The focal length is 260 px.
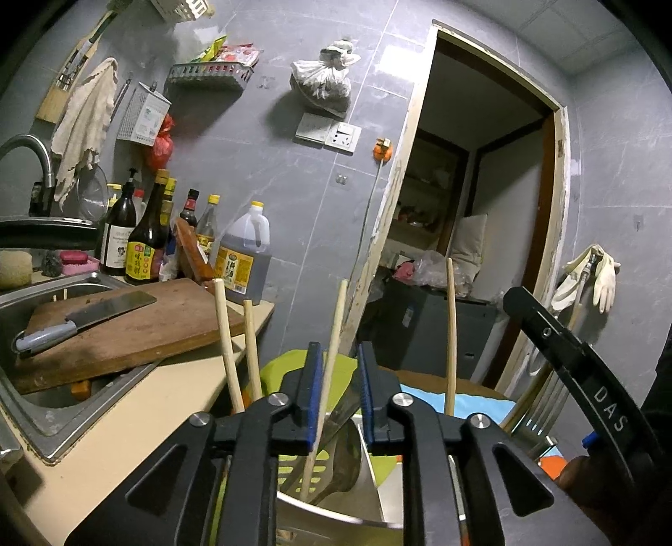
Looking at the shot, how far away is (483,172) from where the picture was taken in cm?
162.3

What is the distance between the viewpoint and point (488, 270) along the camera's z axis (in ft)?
4.548

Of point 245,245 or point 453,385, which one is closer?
point 453,385

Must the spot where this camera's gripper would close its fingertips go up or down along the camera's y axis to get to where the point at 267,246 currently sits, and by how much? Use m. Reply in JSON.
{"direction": "up", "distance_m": 0.124}

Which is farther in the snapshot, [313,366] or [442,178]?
[442,178]

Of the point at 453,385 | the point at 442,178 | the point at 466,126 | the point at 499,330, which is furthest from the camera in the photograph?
the point at 442,178

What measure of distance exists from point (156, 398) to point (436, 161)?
228.8cm

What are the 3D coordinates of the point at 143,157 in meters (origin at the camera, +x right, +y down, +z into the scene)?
(-0.563, -0.366, 0.520)

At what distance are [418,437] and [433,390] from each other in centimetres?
41.0

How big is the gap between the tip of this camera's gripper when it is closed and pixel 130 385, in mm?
248

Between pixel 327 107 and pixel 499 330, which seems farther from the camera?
pixel 499 330

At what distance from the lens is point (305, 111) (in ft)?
2.007

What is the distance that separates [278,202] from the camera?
65.4 centimetres

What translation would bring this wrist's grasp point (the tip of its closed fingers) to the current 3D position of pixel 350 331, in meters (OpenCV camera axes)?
(0.039, 0.103, 0.609)

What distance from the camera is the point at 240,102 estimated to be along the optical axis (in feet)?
1.939

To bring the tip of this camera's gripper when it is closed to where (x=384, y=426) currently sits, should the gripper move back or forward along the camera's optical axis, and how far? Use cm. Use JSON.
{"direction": "back", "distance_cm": 5.8}

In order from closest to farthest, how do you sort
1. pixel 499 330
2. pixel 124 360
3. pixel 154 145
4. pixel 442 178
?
pixel 124 360
pixel 154 145
pixel 499 330
pixel 442 178

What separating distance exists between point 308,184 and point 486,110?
1479mm

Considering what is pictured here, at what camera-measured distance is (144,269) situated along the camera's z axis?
0.452m

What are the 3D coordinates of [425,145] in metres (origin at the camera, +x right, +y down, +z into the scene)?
(0.742, -1.167, 1.861)

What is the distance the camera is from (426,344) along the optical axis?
113.7 centimetres

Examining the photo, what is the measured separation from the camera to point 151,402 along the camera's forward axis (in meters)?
0.197

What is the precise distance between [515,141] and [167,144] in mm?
1894

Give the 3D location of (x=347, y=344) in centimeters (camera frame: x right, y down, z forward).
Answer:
(3.1, 18.0, 74.7)

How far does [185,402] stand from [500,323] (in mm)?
1387

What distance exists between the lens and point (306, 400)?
0.261ft

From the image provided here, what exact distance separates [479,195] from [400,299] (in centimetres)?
108.4
